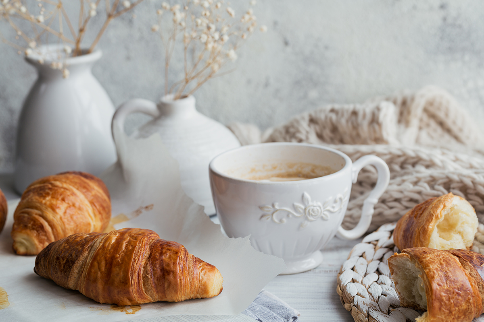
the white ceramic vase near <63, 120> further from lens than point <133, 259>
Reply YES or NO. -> YES
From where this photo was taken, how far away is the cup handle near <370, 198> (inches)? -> 20.1 inches
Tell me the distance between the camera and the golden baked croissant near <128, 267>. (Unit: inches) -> 16.6 inches
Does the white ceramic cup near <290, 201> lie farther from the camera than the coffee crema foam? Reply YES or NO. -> NO
